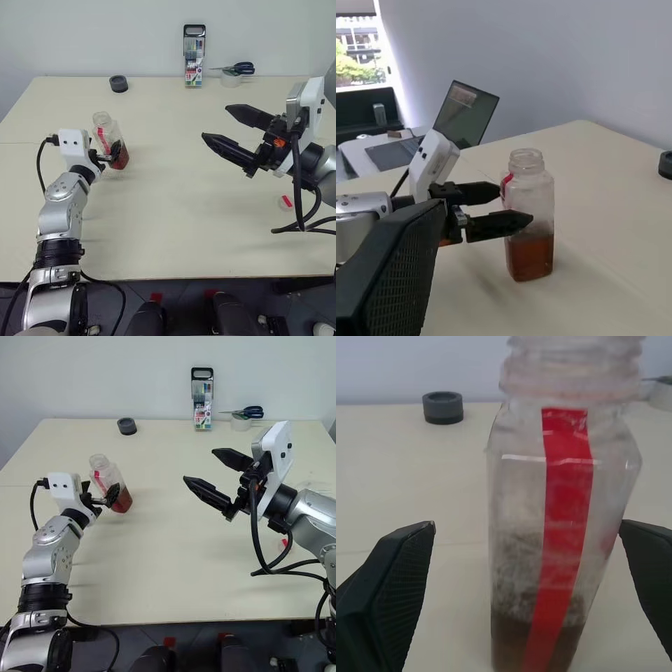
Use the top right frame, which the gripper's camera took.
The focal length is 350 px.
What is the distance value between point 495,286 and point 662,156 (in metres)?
0.407

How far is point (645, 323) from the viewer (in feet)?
1.126

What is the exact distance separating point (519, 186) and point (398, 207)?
0.117m

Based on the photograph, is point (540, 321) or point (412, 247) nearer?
point (412, 247)

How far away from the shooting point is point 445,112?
3.453ft

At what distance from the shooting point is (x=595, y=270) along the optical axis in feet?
1.372

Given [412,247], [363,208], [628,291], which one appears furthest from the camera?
[628,291]

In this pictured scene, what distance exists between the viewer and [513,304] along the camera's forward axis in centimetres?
37.9

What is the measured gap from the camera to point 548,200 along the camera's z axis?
37.8 cm

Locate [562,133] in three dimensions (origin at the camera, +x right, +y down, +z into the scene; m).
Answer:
(0.139, -0.081, 0.825)

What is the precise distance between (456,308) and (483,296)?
0.033 metres

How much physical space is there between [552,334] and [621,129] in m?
0.575

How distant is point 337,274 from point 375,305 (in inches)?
0.39

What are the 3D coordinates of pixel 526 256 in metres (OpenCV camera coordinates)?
(0.026, 0.101, 0.394)

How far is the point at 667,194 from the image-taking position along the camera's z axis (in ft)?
1.856

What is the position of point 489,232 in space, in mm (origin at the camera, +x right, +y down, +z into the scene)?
(-14, 63, 343)

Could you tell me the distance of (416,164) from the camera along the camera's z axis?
0.321 meters

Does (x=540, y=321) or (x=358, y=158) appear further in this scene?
(x=358, y=158)

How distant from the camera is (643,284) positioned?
39.2 centimetres

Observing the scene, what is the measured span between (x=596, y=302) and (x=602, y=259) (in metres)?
0.072

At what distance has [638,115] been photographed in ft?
2.477

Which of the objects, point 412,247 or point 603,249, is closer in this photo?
point 412,247

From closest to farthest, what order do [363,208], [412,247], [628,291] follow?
[412,247] → [363,208] → [628,291]
